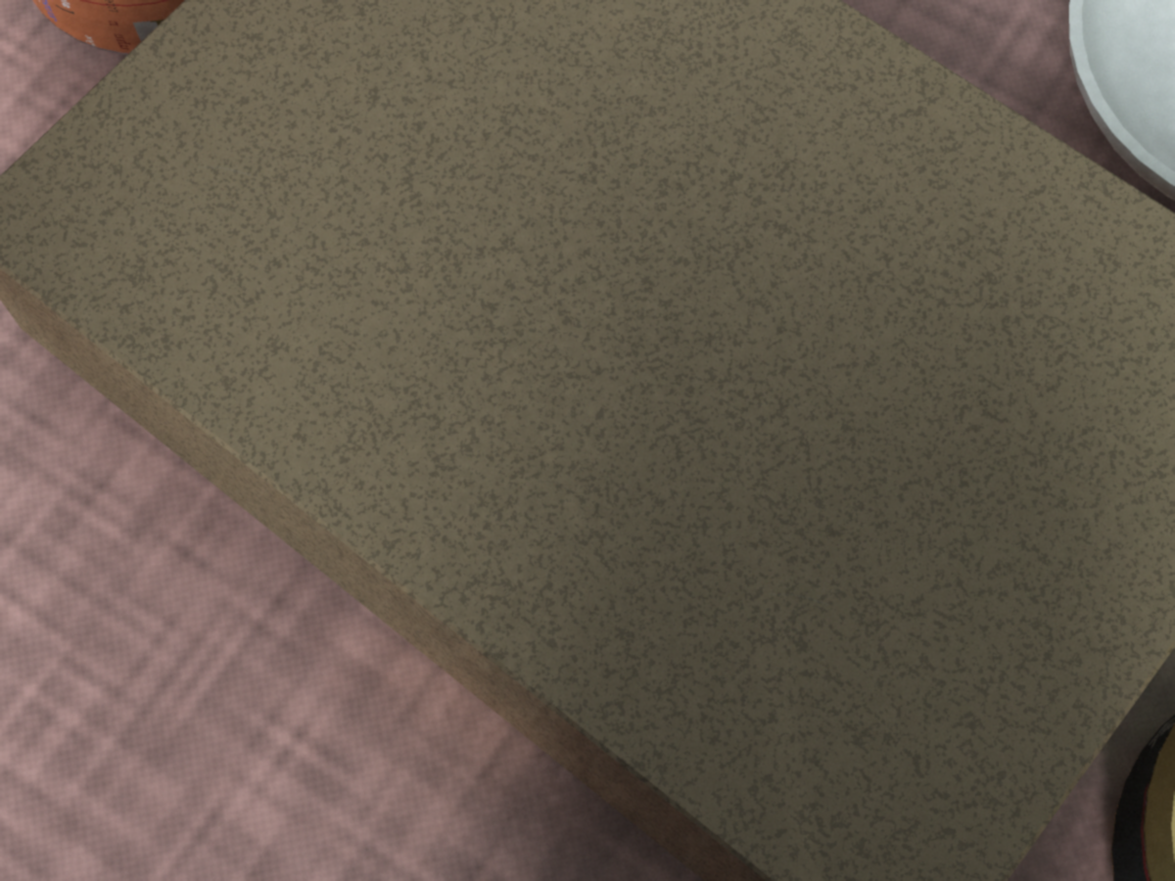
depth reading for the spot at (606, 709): 34.5 centimetres
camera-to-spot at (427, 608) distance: 35.4 centimetres
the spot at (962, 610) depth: 35.1 centimetres
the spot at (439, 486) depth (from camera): 36.3 centimetres
